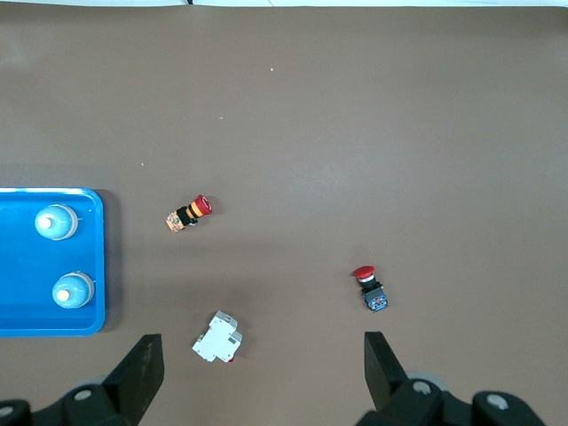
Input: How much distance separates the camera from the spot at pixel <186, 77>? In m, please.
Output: 0.62
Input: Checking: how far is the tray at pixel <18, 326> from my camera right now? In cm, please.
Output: 62
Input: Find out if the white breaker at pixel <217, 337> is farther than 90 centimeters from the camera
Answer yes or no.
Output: No.
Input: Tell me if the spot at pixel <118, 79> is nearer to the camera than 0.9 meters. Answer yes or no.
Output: Yes.
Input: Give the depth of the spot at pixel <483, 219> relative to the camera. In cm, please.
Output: 64
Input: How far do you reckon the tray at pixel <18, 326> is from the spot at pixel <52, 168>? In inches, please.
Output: 12
